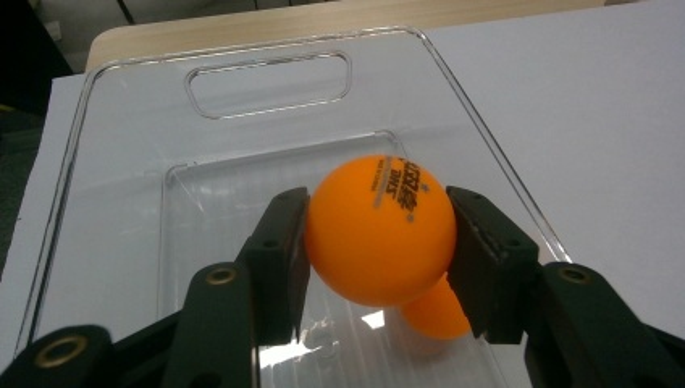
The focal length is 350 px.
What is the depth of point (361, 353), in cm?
16.7
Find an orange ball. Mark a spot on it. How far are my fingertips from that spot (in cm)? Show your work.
Where the fingertips would meet: pixel (372, 217), depth ≈ 11.4 cm
Orange ball: pixel (380, 230), depth ≈ 7.1 cm
Ahead = object depth − fingertip depth = 7.1 − 11.4 = -4.3 cm
Right of the fingertips ≈ -0.2 cm
Down from the fingertips ≈ 0.0 cm
Total distance = √(ahead² + right² + down²) = √((-4.3)² + (-0.2)² + 0.0²) = 4.3 cm
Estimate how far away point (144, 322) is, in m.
0.17
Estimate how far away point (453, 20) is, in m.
0.36
